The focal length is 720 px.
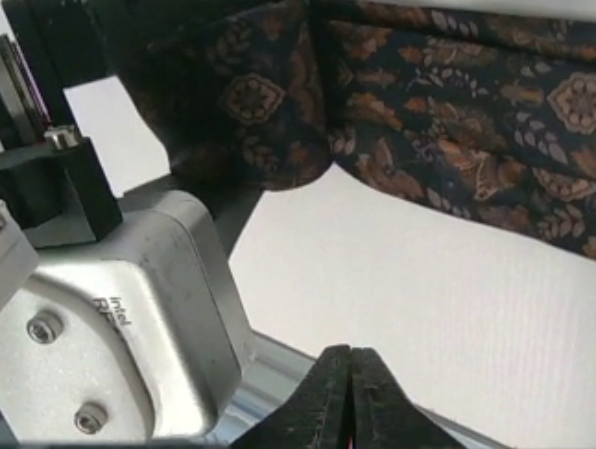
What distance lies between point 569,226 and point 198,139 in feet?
0.403

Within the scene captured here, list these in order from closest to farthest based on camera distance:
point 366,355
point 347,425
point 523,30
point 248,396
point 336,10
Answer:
point 347,425 → point 366,355 → point 523,30 → point 336,10 → point 248,396

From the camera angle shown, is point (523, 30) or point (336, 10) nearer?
point (523, 30)

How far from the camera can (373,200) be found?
0.293 m

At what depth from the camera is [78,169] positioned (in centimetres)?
18.2

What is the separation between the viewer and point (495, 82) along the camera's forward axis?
21.9 centimetres

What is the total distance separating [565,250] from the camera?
23.3 cm

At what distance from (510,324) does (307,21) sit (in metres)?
0.135

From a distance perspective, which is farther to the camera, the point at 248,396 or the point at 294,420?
the point at 248,396

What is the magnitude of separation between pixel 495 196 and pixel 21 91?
144 millimetres

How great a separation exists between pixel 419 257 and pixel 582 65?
112 millimetres

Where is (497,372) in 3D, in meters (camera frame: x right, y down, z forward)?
(0.081, 0.061, 0.297)

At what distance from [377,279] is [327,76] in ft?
0.320

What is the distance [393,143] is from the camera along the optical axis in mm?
256

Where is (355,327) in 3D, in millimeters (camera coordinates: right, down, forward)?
(27, 49, 345)

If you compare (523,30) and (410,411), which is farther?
(523,30)

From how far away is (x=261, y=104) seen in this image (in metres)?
0.234

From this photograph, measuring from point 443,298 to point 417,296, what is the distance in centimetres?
1.4

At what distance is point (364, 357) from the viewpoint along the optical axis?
5.28 inches

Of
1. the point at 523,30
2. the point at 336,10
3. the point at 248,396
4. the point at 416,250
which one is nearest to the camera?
the point at 523,30

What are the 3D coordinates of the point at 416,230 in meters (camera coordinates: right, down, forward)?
(0.046, 0.003, 0.287)

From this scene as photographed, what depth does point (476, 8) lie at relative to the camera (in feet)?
0.723

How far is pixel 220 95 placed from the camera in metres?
0.235
